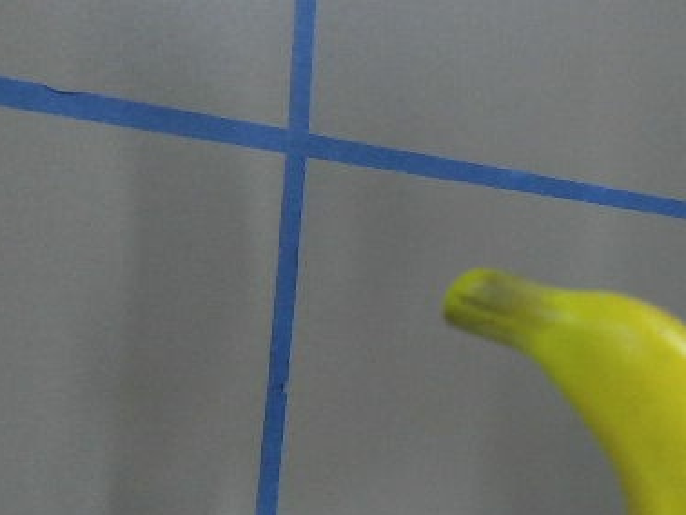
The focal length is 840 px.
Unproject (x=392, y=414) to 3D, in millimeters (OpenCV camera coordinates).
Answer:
(23, 73, 392)

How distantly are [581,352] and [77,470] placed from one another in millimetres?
193

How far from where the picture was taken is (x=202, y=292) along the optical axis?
34.0cm

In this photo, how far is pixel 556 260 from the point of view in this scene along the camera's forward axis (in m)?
0.449

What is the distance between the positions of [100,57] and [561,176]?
247 mm

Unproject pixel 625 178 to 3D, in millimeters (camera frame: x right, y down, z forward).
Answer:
(161, -45, 477)

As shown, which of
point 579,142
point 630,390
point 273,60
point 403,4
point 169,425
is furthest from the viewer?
point 579,142

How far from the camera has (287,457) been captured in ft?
1.189

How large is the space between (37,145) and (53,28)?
0.043 meters

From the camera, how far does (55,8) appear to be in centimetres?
30.9

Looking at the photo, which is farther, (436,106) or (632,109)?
(632,109)

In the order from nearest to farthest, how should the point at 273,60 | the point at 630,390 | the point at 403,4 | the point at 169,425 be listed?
the point at 630,390 < the point at 169,425 < the point at 273,60 < the point at 403,4

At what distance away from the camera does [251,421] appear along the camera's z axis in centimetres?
35.3

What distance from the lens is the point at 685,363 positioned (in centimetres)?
22.2

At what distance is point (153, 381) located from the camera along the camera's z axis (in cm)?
33.0

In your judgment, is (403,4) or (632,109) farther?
(632,109)

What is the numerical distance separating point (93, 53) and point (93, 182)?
0.048 meters

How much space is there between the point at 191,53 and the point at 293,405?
0.152 m

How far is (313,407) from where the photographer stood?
14.52 inches

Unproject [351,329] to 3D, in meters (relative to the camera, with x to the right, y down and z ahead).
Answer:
(0.004, 0.032, 0.379)

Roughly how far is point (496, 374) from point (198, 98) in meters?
0.203

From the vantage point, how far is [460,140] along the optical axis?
411mm

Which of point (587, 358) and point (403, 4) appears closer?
point (587, 358)
